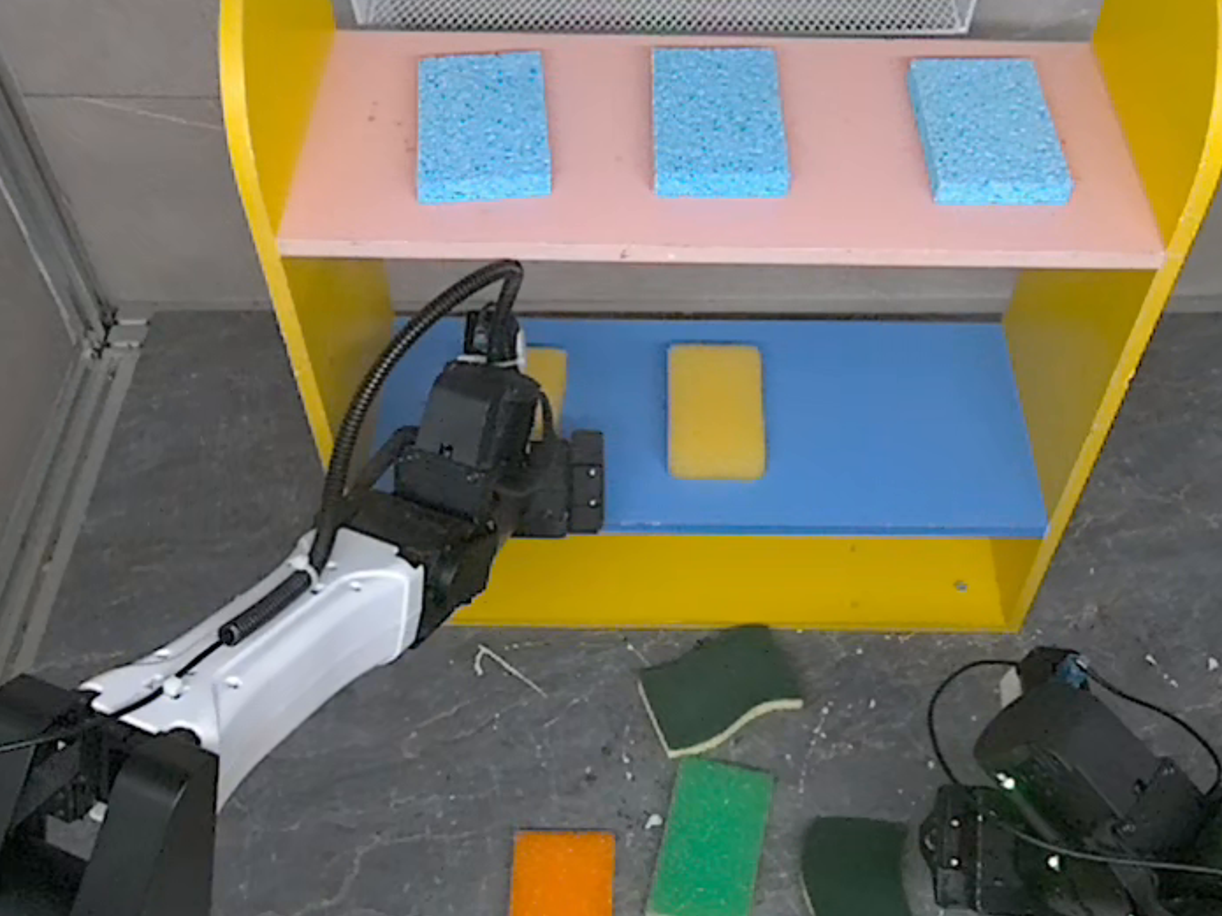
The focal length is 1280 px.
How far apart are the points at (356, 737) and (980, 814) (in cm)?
47.2
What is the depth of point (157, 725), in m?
0.487
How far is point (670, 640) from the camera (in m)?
1.003
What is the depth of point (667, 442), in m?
0.920
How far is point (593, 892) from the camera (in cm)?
86.4
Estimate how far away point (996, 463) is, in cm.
94.0
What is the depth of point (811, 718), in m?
0.963
